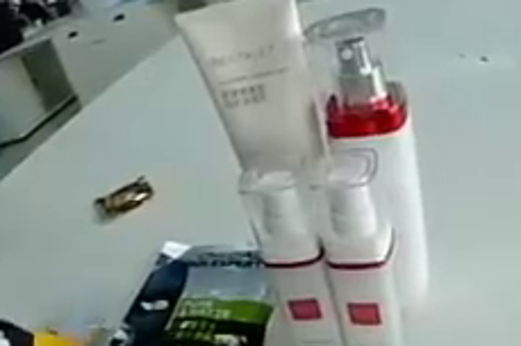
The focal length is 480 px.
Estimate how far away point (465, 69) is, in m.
0.509
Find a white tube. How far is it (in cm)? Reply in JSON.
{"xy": [244, 42], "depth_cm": 21.9}
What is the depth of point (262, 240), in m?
0.212
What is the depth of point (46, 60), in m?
3.522
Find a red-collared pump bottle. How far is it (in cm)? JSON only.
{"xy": [365, 108], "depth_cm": 20.6}
